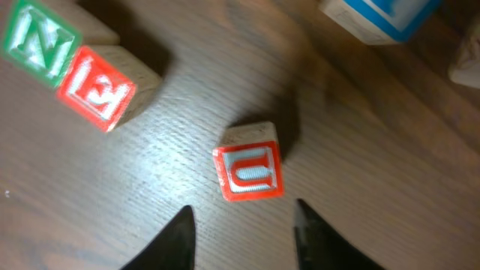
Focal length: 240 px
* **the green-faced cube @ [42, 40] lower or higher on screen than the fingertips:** higher
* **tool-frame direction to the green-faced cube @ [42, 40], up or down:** up
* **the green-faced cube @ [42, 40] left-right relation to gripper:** left
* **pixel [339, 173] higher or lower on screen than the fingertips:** higher
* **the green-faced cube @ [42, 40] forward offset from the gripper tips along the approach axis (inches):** 1.6
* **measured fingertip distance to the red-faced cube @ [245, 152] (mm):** 32
